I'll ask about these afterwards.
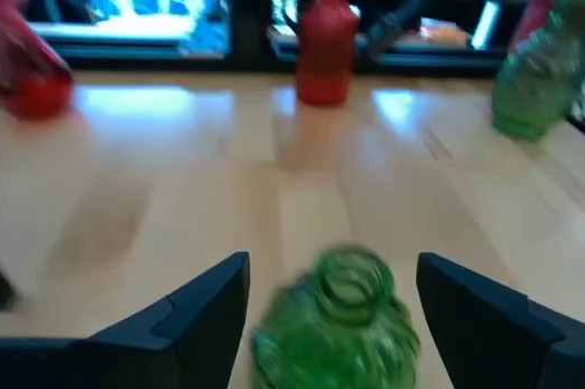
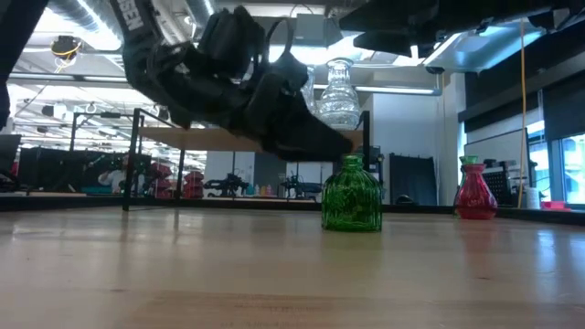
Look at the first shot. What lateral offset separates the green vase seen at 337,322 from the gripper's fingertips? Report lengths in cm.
right 0.2

